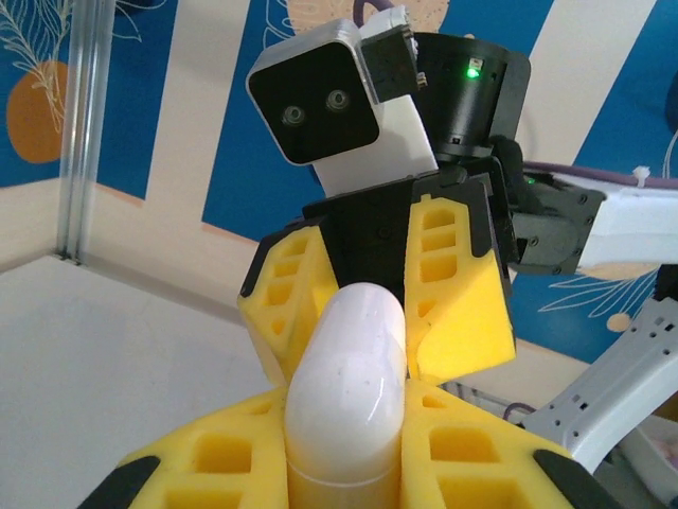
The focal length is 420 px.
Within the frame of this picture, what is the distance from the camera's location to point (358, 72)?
143 mm

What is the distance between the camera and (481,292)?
11.0 cm

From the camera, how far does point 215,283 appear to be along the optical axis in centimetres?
77.8

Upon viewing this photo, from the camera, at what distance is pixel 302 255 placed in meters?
0.149

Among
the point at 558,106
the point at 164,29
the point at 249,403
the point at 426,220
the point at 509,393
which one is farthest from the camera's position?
the point at 509,393

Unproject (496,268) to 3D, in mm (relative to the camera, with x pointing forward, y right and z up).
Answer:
(112, 42, -4)

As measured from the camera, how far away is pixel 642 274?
2.147 feet

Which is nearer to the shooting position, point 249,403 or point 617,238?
point 249,403

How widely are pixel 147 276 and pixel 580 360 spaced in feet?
2.631

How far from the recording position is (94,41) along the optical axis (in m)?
0.657

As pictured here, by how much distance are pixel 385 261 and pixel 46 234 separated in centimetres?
78.1

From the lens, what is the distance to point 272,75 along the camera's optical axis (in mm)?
145

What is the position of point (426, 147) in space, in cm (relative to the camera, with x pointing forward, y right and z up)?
(17.7, 3.7, 4.4)

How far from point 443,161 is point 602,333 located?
24.90 inches

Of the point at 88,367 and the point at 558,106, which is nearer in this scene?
the point at 88,367

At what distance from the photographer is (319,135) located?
159mm

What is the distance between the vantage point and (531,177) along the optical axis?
29.1cm

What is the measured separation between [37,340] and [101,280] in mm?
179

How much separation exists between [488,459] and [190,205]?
74.1cm

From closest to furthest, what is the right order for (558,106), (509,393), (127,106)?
(558,106) < (127,106) < (509,393)

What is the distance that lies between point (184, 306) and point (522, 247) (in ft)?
1.985

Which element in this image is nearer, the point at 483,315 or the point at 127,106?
the point at 483,315

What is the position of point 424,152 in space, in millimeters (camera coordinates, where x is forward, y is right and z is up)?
(178, 36, 43)
